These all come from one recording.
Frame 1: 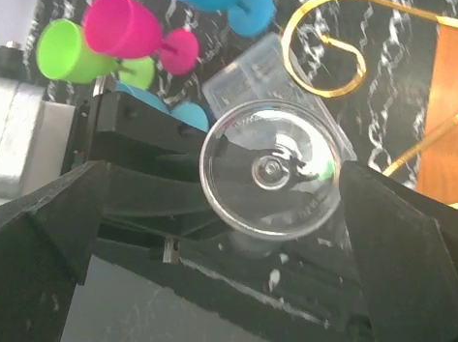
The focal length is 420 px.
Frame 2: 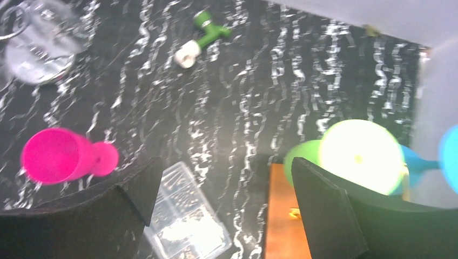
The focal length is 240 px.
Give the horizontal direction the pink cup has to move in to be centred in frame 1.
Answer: Right.
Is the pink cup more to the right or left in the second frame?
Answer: Left.
